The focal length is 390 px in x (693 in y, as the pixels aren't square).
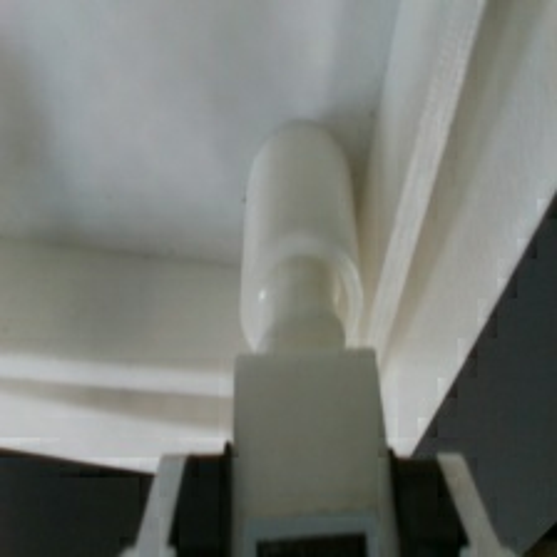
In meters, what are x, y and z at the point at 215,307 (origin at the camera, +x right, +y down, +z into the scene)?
(-0.023, 0.006, 0.134)

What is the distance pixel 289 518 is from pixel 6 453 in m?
0.192

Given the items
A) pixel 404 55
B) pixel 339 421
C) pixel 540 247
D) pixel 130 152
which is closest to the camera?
pixel 339 421

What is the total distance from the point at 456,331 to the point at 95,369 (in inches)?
4.34

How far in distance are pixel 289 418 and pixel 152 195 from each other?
75 millimetres

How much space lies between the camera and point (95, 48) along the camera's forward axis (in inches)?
4.17

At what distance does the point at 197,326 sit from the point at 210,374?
11mm

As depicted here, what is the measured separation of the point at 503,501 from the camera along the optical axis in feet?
0.748

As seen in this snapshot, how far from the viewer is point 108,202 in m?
0.128

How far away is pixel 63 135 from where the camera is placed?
117 mm

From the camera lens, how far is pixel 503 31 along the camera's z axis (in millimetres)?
80

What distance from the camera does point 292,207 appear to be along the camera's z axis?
8.8 centimetres

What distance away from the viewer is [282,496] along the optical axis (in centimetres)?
7.1

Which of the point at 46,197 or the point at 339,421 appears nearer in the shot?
the point at 339,421

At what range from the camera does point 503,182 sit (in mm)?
94

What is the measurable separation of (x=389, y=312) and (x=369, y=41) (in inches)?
1.70

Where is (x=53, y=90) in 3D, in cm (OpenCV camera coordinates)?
(-6.4, -2.9, 11.1)

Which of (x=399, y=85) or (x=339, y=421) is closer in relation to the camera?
(x=339, y=421)

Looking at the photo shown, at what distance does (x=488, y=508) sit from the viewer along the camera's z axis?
0.231 metres

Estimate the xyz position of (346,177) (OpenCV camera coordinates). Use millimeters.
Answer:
(19, -16, 115)

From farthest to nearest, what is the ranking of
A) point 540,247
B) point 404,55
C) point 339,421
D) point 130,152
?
point 540,247 > point 130,152 > point 404,55 > point 339,421

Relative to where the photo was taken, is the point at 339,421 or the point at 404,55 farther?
the point at 404,55
